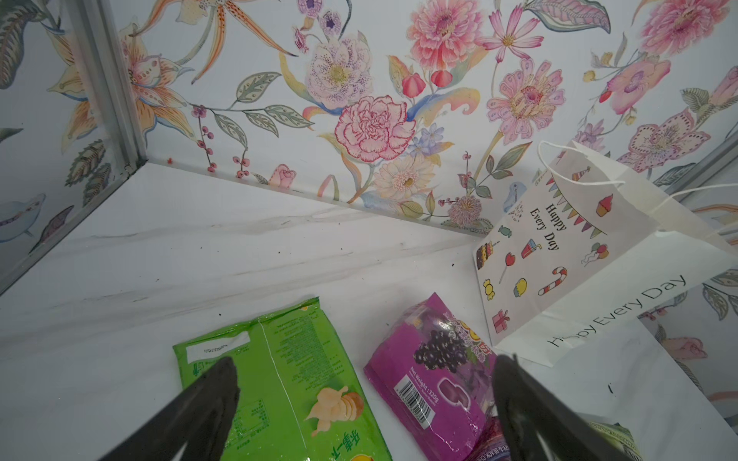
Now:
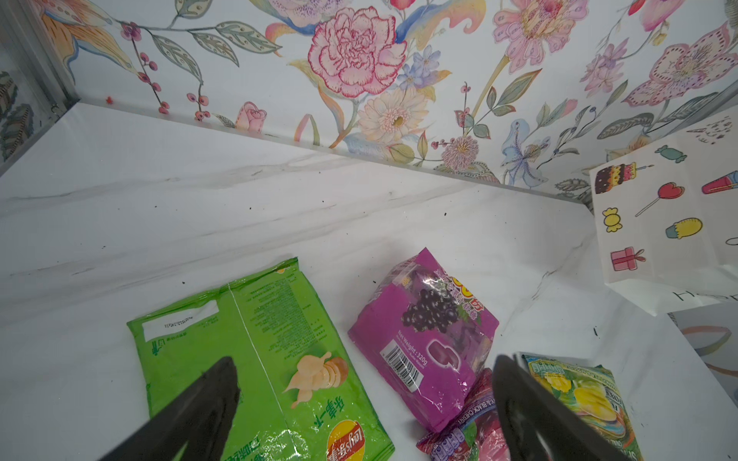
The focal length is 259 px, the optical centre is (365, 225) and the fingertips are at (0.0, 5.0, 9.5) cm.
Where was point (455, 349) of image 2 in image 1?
[465, 388]
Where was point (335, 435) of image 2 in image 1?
out of view
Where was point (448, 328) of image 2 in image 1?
[458, 369]
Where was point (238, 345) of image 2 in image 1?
[265, 374]
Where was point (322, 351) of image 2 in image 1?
[340, 385]
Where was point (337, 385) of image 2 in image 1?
[353, 419]
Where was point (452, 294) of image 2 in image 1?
[460, 336]
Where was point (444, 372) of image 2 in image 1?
[455, 410]
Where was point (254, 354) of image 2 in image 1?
[279, 382]
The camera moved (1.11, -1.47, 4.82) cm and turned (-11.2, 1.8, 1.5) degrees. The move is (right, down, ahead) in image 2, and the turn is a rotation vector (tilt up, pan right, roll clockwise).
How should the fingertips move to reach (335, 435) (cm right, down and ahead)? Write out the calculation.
Match in image 1: out of view, so can't triangulate
Depth ≈ 24.5 cm
Right of the camera ≈ -2.9 cm
Down from the camera ≈ 18.6 cm
Offset = (right, down, depth) - fingertips = (-2.9, 18.6, 24.5) - (0.0, 5.0, 9.5) = (-2.9, 13.6, 15.0) cm
Between the fingers? no
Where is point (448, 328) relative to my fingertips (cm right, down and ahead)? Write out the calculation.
Match in image 1: (458, 369)
Lens distortion: small, but non-square pixels can throw off triangulation
Depth ≈ 29.6 cm
Right of the camera ≈ 9.5 cm
Down from the camera ≈ 11.1 cm
Offset = (right, down, depth) - fingertips = (9.5, 11.1, 29.6) - (0.0, 5.0, 9.5) = (9.5, 6.1, 20.1) cm
Between the fingers? no
